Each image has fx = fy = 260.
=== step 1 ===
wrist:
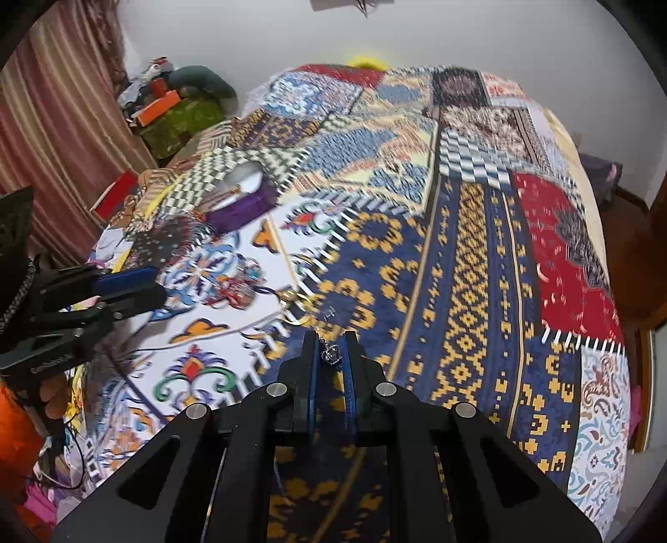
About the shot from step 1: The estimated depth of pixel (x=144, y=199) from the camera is 775 mm.
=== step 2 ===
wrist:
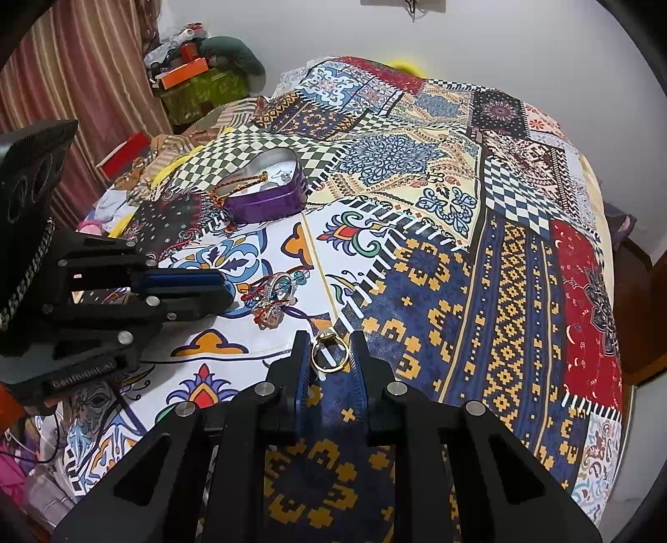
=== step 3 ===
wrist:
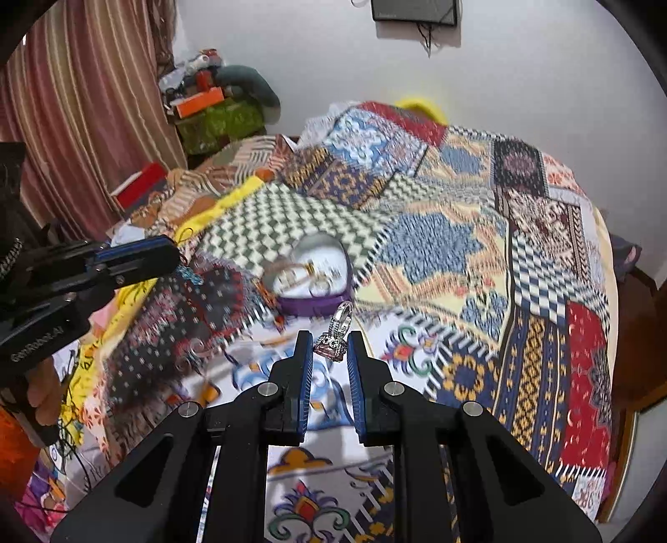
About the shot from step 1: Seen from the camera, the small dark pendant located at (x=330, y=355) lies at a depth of 125 mm.
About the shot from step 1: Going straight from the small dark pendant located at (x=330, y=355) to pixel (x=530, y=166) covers 344 mm.
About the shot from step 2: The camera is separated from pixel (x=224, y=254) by 180 mm.
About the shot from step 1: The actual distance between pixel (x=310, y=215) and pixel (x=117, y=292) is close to 161 mm.
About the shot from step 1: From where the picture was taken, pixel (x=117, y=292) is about 133 mm away.
